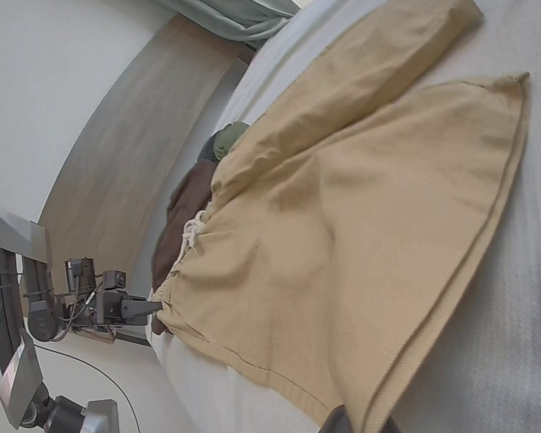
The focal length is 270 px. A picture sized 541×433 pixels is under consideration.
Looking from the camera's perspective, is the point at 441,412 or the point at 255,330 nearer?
the point at 441,412

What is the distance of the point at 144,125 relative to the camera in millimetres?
1111

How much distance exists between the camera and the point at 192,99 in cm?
121.7

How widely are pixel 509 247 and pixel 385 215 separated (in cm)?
6.0

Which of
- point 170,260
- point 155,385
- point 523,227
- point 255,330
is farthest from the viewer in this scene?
point 155,385

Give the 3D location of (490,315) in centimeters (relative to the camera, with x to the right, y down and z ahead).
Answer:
(8.8, 3.9, 7.9)

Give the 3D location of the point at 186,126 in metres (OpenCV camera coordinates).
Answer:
(-0.372, -0.384, 1.183)

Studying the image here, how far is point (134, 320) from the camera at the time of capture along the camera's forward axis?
42.5 cm

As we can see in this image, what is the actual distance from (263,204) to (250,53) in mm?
1412

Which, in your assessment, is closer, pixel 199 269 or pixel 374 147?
pixel 374 147

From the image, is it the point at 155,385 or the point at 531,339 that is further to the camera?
the point at 155,385

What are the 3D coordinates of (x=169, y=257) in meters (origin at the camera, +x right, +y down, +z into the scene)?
(-0.241, 0.089, 0.640)

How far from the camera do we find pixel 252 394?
0.682ft

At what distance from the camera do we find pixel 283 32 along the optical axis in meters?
1.09

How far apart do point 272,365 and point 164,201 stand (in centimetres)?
101.9

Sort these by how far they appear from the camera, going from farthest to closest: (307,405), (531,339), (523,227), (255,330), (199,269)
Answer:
(199,269)
(255,330)
(307,405)
(523,227)
(531,339)

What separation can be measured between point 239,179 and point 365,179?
0.719 ft

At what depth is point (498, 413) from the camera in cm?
5.7

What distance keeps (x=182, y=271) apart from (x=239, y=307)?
6.35 inches

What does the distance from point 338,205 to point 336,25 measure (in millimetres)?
493

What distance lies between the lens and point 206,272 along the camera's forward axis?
0.32 m

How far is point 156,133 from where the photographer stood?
1.12 meters

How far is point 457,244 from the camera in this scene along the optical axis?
0.291ft
